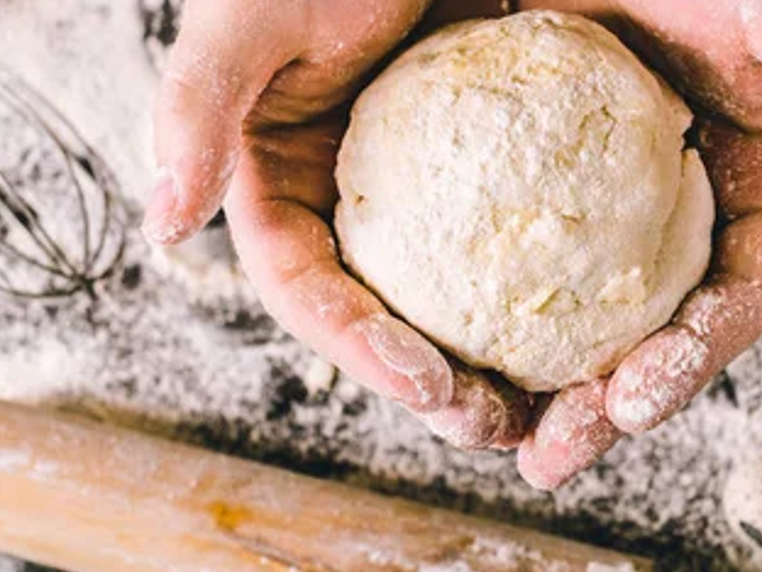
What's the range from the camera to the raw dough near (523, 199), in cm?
about 42.1cm

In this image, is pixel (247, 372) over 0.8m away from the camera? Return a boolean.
false

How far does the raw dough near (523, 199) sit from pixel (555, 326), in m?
about 0.033m

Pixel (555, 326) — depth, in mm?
about 430mm

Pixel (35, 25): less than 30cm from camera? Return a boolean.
false

